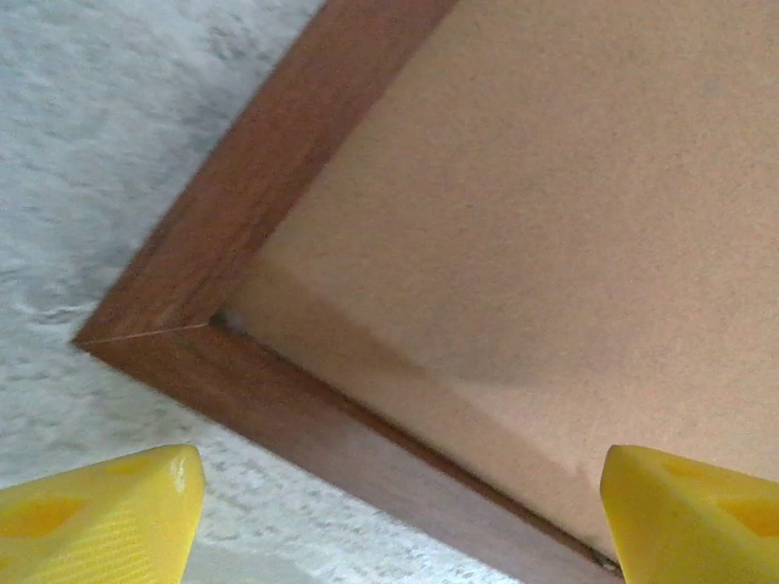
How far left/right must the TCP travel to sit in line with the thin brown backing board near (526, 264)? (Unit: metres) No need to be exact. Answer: Right: 0.03 m.
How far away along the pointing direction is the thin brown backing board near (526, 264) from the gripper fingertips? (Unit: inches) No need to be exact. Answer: 1 in.
